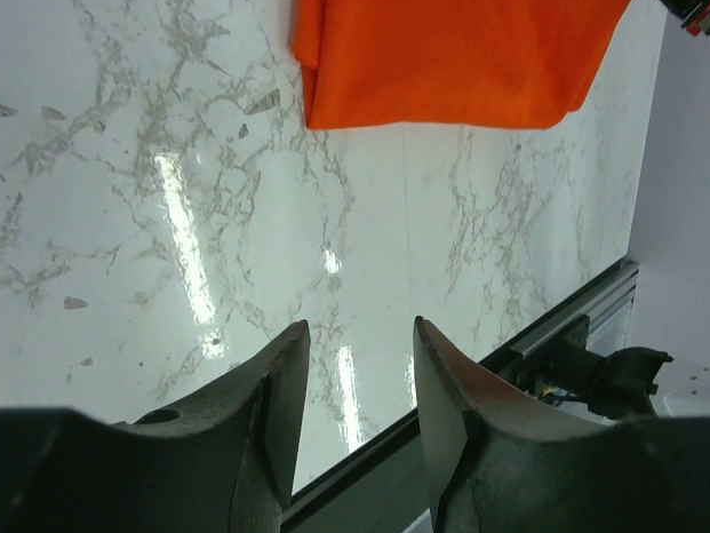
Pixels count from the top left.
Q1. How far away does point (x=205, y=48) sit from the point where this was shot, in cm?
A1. 23.5 cm

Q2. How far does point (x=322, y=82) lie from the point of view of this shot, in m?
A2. 0.271 m

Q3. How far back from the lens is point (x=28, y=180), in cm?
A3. 20.2 cm

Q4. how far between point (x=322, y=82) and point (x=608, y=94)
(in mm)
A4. 443 mm

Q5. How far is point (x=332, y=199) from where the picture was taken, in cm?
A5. 31.3 cm

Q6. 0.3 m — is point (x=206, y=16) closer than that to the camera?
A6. yes

